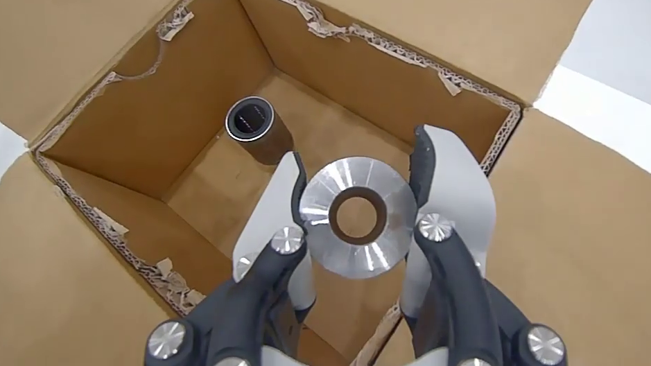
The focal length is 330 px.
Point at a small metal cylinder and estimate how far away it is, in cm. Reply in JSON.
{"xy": [255, 124], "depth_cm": 36.0}
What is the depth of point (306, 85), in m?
0.424
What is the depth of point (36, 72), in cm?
24.7
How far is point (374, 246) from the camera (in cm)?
11.0
